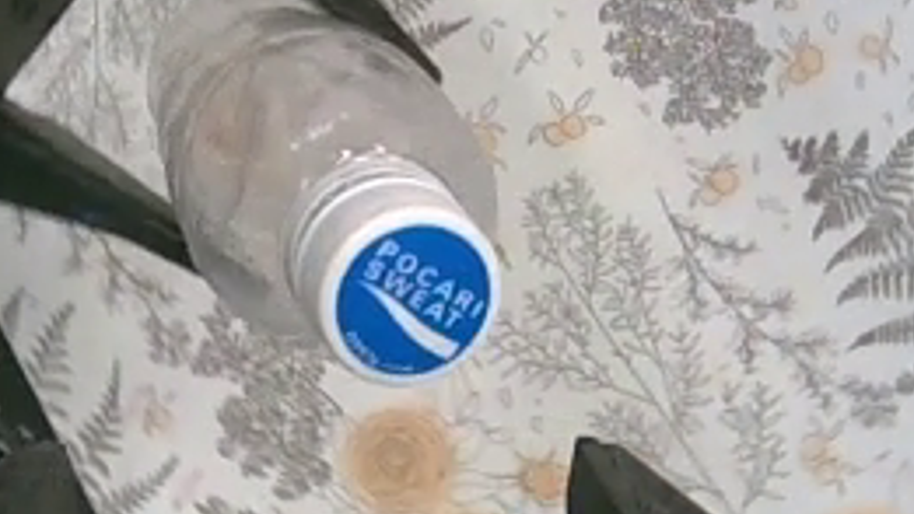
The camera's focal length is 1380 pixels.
(1) narrower than 6.5 centimetres, the blue-and-white bottle cap at (397, 277)?
Solution: yes
(2) For the blue-and-white bottle cap at (397, 277) and the floral table cloth, which is farther from the camera?
Solution: floral table cloth
(3) How far is the floral table cloth at (765, 134) away from the blue-and-white bottle cap at (397, 277)? [centimeters] Just the number.
Solution: 36.4
